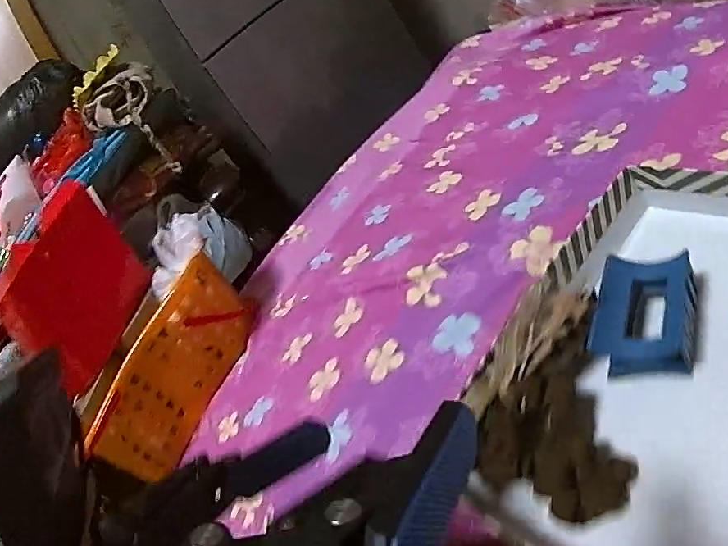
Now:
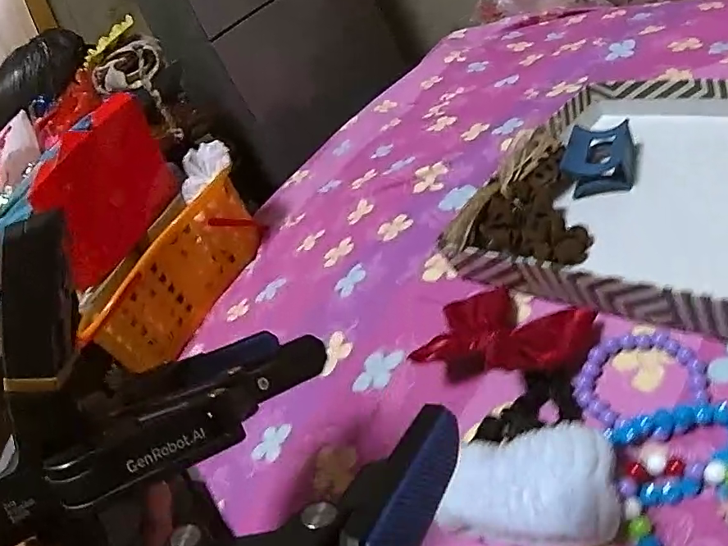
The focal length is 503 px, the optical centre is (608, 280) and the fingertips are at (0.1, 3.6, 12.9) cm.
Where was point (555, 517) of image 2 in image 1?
out of view
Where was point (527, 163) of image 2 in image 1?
[537, 349]
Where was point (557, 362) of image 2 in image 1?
out of view
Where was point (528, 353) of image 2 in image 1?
out of view
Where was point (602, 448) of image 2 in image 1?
out of view
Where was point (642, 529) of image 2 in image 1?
out of view
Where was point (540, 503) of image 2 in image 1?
out of view
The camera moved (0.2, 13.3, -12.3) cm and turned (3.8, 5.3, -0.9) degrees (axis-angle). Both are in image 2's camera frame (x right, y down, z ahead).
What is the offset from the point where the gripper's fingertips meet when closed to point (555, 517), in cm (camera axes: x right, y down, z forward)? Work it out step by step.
Same point in image 1: out of view, so can't triangulate
Estimated depth: about 17.7 cm
Right of the camera: about -2.0 cm
Down from the camera: about 9.1 cm
From the fingertips = (right, down, depth) - fingertips = (-2.0, 9.1, 17.7) - (0.1, 3.6, 12.9) = (-2.1, 5.5, 4.8) cm
Between the fingers? no
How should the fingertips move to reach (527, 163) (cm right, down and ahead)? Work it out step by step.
Same point in image 1: (537, 349)
Lens distortion: small
Without the rotation = (537, 349) rotated by (-3.8, -5.3, 0.9) degrees = (486, 383)
Parallax in y = 383 - 163 = 220 px
Pixels from centre = 383 - 280 = 103 px
Depth = (focal length * move down - pixels from centre * move ahead) / parallax = (503 * 13.3 - 103 * (-12.3)) / 220 = (6689.9 - (-1266.9)) / 220 = 7956.8 / 220 = 36.2 cm
Right of the camera: about -6.0 cm
Down from the camera: about -8.7 cm
From the fingertips = (right, down, depth) - fingertips = (-6.0, -8.7, 36.2) - (0.1, 3.6, 12.9) = (-6.1, -12.3, 23.3) cm
Between the fingers? no
